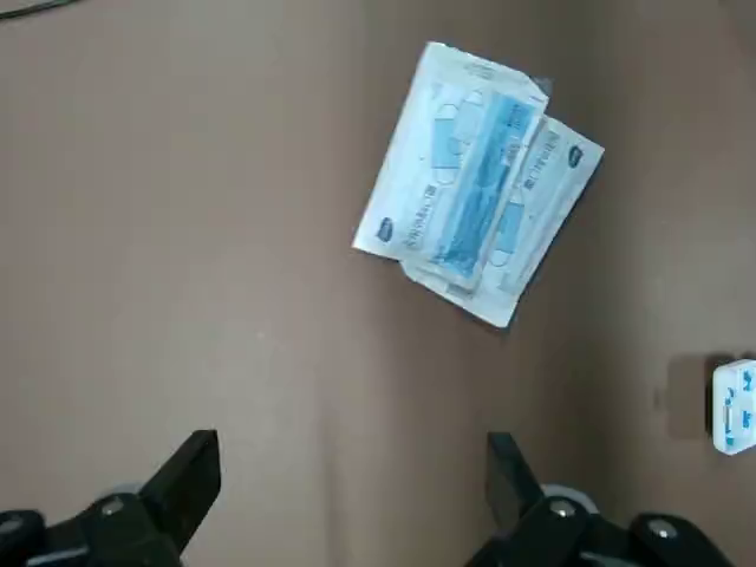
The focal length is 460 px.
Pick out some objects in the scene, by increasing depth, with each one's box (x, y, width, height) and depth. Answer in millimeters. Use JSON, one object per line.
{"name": "packaged blue face mask", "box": [353, 44, 195, 245], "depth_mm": 509}
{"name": "packaged blue face mask", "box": [402, 117, 202, 210], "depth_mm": 531}
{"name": "white plastic box", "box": [712, 359, 44, 96], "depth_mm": 570}

